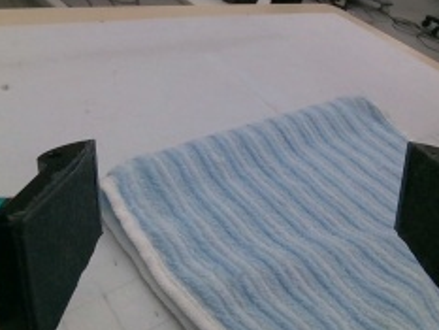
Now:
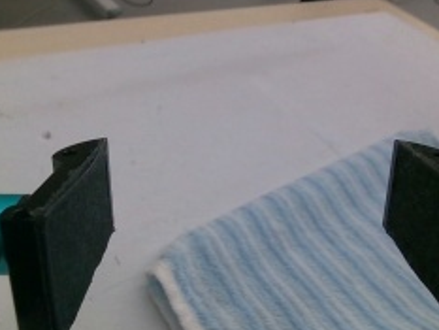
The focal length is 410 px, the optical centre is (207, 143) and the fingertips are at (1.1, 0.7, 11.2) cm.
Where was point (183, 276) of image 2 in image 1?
[127, 190]
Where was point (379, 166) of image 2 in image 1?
[317, 121]
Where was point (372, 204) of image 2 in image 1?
[309, 151]
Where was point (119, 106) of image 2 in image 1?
[77, 69]
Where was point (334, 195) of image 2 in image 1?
[273, 139]
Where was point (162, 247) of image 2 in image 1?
[109, 169]
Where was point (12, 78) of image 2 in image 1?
out of view
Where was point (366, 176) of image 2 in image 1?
[304, 127]
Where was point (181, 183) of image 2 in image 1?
[131, 124]
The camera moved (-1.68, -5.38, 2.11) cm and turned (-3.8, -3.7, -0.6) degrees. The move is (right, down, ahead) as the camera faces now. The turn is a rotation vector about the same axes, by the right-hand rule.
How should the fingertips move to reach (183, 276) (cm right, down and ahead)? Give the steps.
Same point in image 1: (127, 190)
Lens distortion: small
Without the rotation = (127, 190) rotated by (3.8, 3.7, 0.6) degrees = (154, 162)
Parallax in y = 162 - 276 = -114 px
Pixels from centre = 162 - 143 = 19 px
Depth = (focal length * move down - pixels from centre * move ahead) / parallax = (410 * (-5.38) - 19 * 2.11) / (-114) = (-2205.8 - 40.09) / (-114) = -2245.89 / (-114) = 19.7 cm
Right of the camera = (x - centre x) * depth / focal length = (183 - 207) * 19.7 / 410 = -1.2 cm
Down from the camera = (y - centre y) * depth / focal length = (276 - 143) * 19.7 / 410 = 6.4 cm
Offset = (right, down, depth) - fingertips = (-1.2, 6.4, 19.7) - (1.1, 0.7, 11.2) = (-2.3, 5.7, 8.5) cm
Between the fingers? no
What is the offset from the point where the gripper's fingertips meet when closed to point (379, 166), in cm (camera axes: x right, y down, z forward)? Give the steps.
Same point in image 1: (317, 121)
Lens distortion: small
Without the rotation = (317, 121) rotated by (3.8, 3.7, 0.6) degrees = (347, 94)
Parallax in y = 94 - 166 = -72 px
Pixels from centre = 94 - 143 = -49 px
Depth = (focal length * move down - pixels from centre * move ahead) / parallax = (410 * (-5.38) - (-49) * 2.11) / (-72) = (-2205.8 - (-103.39)) / (-72) = -2102.41 / (-72) = 29.2 cm
Right of the camera = (x - centre x) * depth / focal length = (379 - 207) * 29.2 / 410 = 12.2 cm
Down from the camera = (y - centre y) * depth / focal length = (166 - 143) * 29.2 / 410 = 1.6 cm
Offset = (right, down, depth) - fingertips = (12.2, 1.6, 29.2) - (1.1, 0.7, 11.2) = (11.1, 0.9, 18.0) cm
Between the fingers? no
